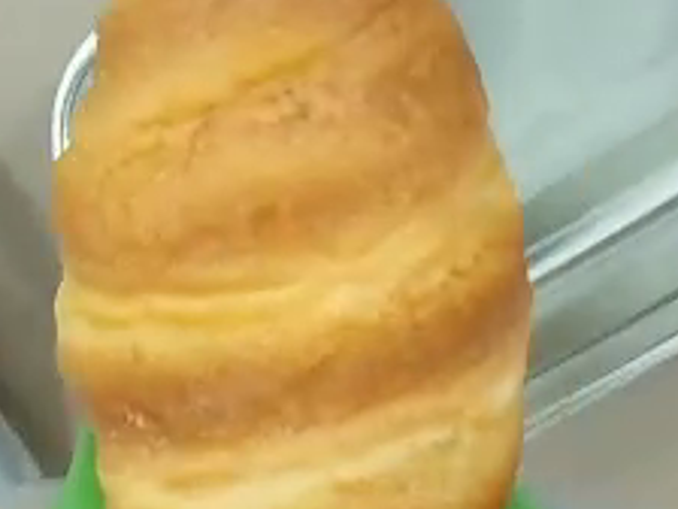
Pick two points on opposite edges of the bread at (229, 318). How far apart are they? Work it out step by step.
True span ~ 4.7 cm
Endpoints: (58, 323), (527, 312)
Span in pixels = sqrt((527 - 58)**2 + (323 - 312)**2) = 469 px
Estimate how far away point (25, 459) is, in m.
0.27
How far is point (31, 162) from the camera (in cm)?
28.5
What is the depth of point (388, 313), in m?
0.10
